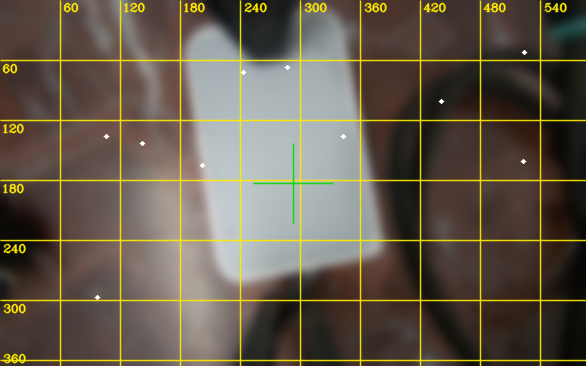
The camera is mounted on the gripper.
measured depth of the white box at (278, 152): 9 centimeters
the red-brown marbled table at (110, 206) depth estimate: 11 centimeters
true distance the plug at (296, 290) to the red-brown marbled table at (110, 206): 11 centimeters
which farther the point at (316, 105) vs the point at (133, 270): The point at (133, 270)
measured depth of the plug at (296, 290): 9 centimeters
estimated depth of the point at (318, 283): 11 centimeters
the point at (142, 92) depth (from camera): 11 centimeters
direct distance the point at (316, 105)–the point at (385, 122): 5 centimeters
